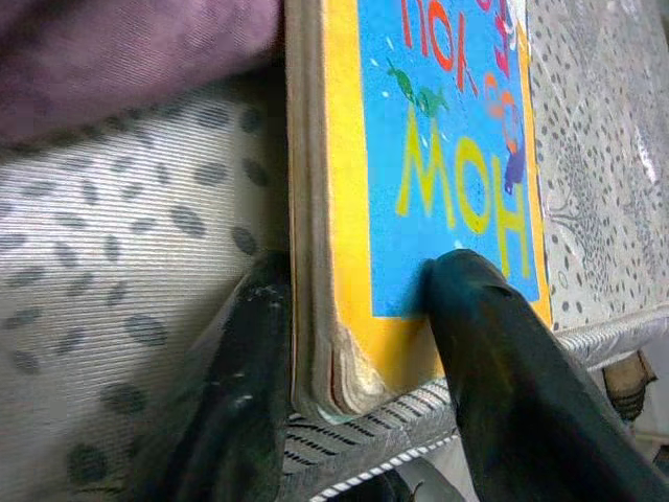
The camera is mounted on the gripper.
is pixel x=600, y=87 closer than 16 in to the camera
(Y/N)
Y

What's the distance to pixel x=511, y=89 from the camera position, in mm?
177 mm

